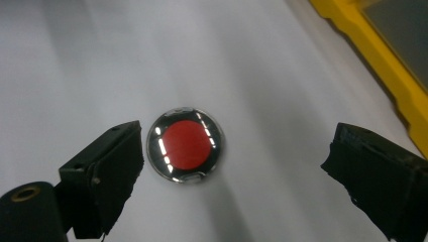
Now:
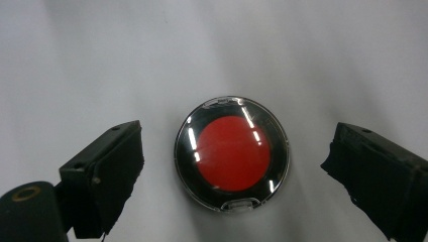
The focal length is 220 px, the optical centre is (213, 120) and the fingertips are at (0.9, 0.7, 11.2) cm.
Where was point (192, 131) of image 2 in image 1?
[158, 132]
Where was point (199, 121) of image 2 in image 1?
[162, 125]
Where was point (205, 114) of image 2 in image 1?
[166, 120]
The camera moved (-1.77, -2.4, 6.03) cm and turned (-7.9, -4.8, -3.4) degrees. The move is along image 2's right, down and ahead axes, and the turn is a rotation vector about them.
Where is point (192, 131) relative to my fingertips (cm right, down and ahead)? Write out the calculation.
In image 1: (158, 132)
Lens distortion: small
Without the rotation = (158, 132) rotated by (7.9, 4.8, 3.4) degrees = (177, 99)
Disparity in y = 99 - 131 = -32 px
Pixels from centre = 99 - 120 = -21 px
Depth = (focal length * move down - pixels from centre * move ahead) / disparity = (220 * (-2.4) - (-21) * 6.03) / (-32) = (-528 - (-126.63)) / (-32) = -401.37 / (-32) = 12.5 cm
Right of the camera = (x - centre x) * depth / focal length = (192 - 213) * 12.5 / 220 = -1.2 cm
Down from the camera = (y - centre y) * depth / focal length = (131 - 120) * 12.5 / 220 = 0.6 cm
Offset = (right, down, depth) - fingertips = (-1.2, 0.6, 12.5) - (0.9, 0.7, 11.2) = (-2.1, -0.1, 1.3) cm
Between the fingers? maybe
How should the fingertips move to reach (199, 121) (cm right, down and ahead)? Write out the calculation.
In image 1: (162, 125)
Lens distortion: small
Without the rotation = (162, 125) rotated by (7.9, 4.8, 3.4) degrees = (182, 92)
Disparity in y = 92 - 121 = -29 px
Pixels from centre = 92 - 120 = -28 px
Depth = (focal length * move down - pixels from centre * move ahead) / disparity = (220 * (-2.4) - (-28) * 6.03) / (-29) = (-528 - (-168.84)) / (-29) = -359.16 / (-29) = 12.4 cm
Right of the camera = (x - centre x) * depth / focal length = (199 - 213) * 12.4 / 220 = -0.8 cm
Down from the camera = (y - centre y) * depth / focal length = (121 - 120) * 12.4 / 220 = 0.1 cm
Offset = (right, down, depth) - fingertips = (-0.8, 0.1, 12.4) - (0.9, 0.7, 11.2) = (-1.7, -0.6, 1.2) cm
Between the fingers? maybe
